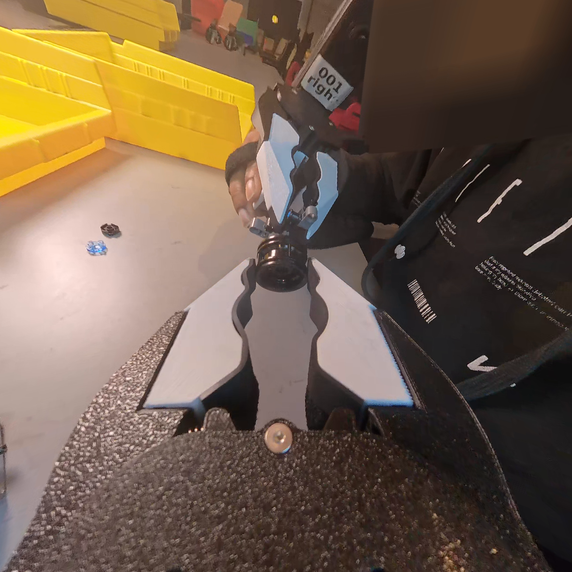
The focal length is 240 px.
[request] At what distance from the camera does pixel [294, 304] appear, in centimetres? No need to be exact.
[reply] About 25 centimetres.
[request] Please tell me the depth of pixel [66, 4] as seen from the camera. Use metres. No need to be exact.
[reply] About 0.61 metres.
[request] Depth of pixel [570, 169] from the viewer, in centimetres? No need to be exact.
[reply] About 16 centimetres.
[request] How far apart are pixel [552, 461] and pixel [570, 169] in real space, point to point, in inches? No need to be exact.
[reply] About 7 inches.
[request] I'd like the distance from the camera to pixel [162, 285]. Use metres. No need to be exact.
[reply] About 0.23 metres.
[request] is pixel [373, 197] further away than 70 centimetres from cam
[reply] No.
